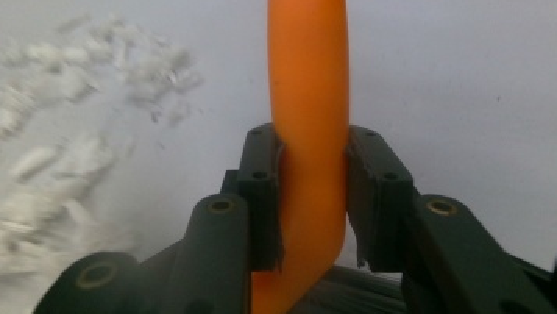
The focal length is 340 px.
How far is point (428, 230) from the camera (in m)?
0.063
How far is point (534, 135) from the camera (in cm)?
16.1
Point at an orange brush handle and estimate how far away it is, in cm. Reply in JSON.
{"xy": [309, 61], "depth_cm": 8.9}
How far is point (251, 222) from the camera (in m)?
0.076
